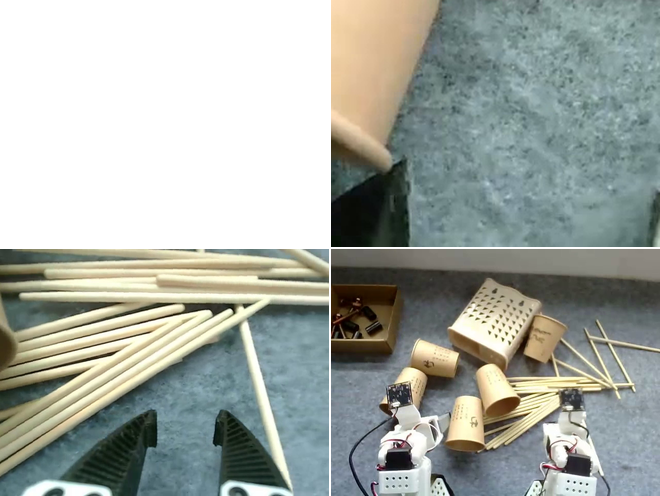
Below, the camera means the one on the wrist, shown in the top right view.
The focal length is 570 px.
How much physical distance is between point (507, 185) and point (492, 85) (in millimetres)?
25

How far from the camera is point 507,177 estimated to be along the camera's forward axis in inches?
5.48

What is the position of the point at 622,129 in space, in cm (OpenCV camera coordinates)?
(3.1, 0.1, 14.5)

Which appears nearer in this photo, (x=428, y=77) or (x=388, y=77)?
(x=388, y=77)

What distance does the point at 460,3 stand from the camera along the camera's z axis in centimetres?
14.0

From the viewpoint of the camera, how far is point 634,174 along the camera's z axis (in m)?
0.14

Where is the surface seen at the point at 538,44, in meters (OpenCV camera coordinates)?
(0.011, -0.020, 0.142)

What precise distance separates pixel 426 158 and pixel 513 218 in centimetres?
2.5

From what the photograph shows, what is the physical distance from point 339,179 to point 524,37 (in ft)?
0.19

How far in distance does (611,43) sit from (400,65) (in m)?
0.07

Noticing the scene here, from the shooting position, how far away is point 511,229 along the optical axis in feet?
0.46

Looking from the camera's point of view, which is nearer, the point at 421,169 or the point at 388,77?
the point at 388,77

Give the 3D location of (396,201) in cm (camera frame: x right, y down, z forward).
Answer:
(-2.0, 1.6, 11.5)

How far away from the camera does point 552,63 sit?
5.61 inches

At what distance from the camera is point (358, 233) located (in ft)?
0.33

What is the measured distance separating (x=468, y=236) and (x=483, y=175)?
0.048 feet

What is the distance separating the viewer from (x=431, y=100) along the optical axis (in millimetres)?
137

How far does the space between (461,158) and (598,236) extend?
0.125 ft

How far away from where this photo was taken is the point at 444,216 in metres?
0.14

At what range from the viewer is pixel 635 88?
5.75 inches
